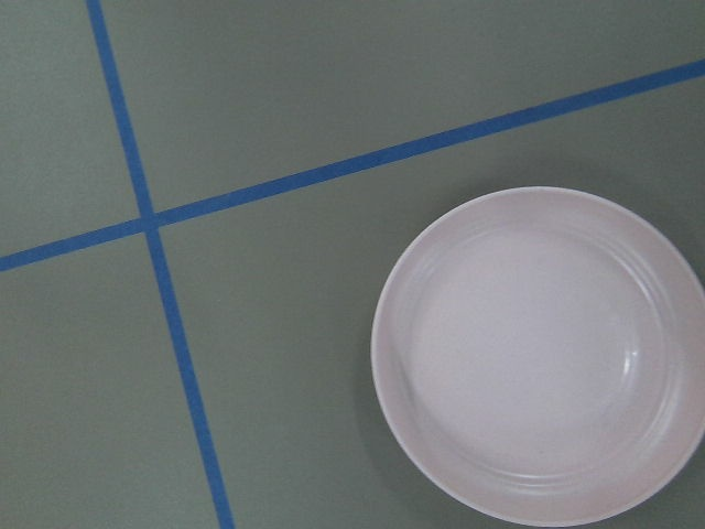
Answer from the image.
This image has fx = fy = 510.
Operator: Tell me how far into the scene the spot at pixel (274,240) sits, measured from the camera. No need to be exact.
Robot: 345 millimetres.
Operator: What's the depth to the spot at pixel (45,333)? No need to be exact.
Robot: 358 millimetres.
Operator: Has the spot at pixel (12,228) got more than 220 millimetres of space between it and the camera?
Robot: Yes.
